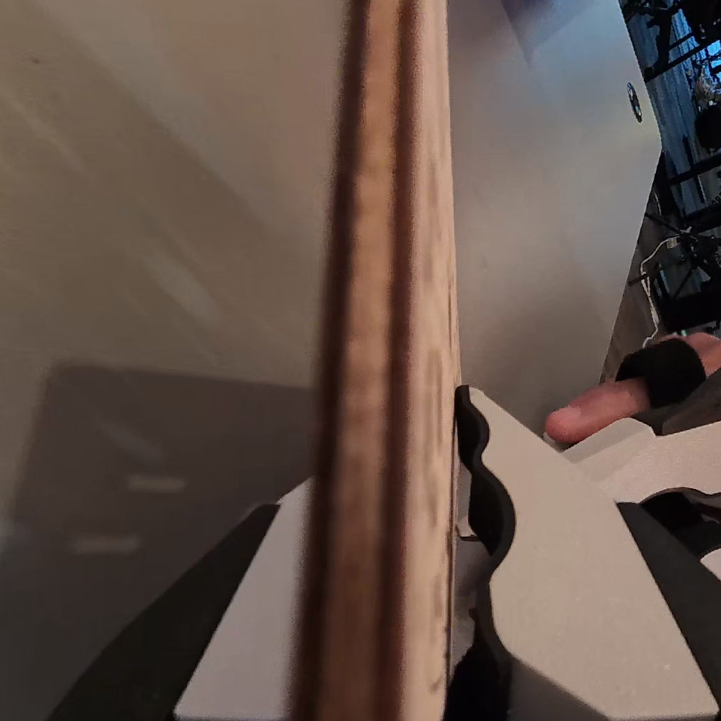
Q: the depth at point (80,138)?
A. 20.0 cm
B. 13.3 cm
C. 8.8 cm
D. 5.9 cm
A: B. 13.3 cm
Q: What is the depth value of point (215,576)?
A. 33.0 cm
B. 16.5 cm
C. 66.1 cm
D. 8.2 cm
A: D. 8.2 cm
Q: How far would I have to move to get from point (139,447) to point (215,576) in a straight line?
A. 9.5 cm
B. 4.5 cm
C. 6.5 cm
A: B. 4.5 cm
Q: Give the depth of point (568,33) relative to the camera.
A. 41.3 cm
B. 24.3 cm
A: A. 41.3 cm
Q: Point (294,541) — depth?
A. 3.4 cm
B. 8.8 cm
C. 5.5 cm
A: B. 8.8 cm
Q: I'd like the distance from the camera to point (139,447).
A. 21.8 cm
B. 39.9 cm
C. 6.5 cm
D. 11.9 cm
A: D. 11.9 cm
